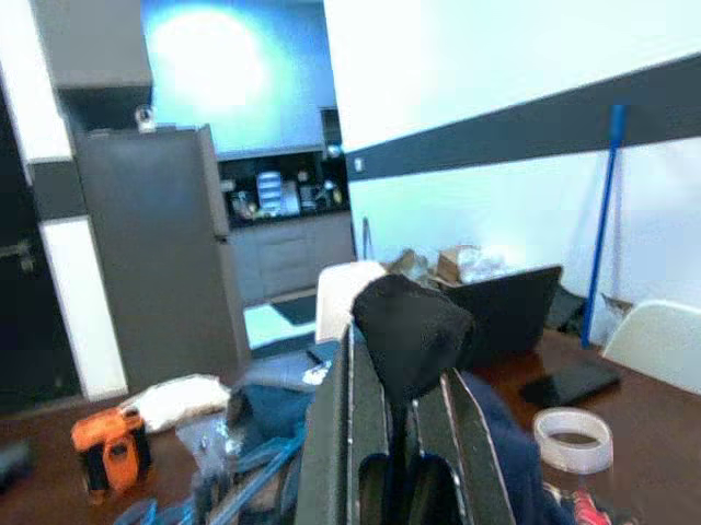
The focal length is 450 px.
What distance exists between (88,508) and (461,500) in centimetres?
63.0

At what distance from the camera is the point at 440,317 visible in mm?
91

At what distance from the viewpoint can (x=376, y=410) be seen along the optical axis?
0.077 m

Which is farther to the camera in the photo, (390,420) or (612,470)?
(612,470)

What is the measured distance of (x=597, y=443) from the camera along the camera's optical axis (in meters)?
0.492

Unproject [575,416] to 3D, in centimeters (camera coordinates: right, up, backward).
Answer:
(27.1, -19.0, -54.0)

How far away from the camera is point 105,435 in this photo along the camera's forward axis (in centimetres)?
54.8

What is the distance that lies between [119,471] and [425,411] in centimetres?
61.3

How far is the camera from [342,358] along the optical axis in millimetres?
88

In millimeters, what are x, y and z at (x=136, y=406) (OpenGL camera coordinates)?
(-335, -225, -685)

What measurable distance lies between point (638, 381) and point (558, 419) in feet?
0.767

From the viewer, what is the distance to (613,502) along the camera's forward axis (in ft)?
1.394

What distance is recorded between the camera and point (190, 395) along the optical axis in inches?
28.10

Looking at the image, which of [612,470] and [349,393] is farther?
[612,470]

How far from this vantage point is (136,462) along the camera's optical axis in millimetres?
564

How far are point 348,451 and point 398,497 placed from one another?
0.012 m

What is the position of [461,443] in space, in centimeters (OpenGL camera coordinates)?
(1.8, -3.1, -7.4)

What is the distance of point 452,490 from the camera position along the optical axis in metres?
0.068
